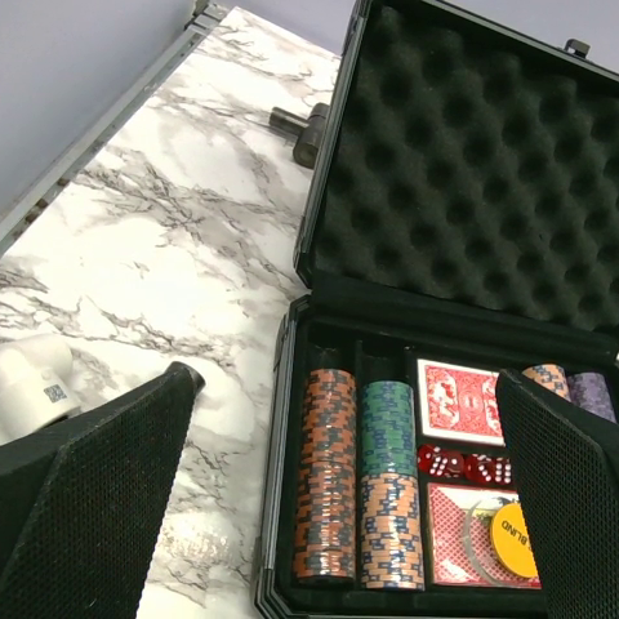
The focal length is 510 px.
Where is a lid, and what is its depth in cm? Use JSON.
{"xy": [501, 174], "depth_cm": 40.6}
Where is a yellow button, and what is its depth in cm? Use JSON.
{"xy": [510, 535], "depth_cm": 34.4}
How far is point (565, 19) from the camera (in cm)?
59.2
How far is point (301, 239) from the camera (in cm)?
37.5
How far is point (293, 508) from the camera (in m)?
0.31
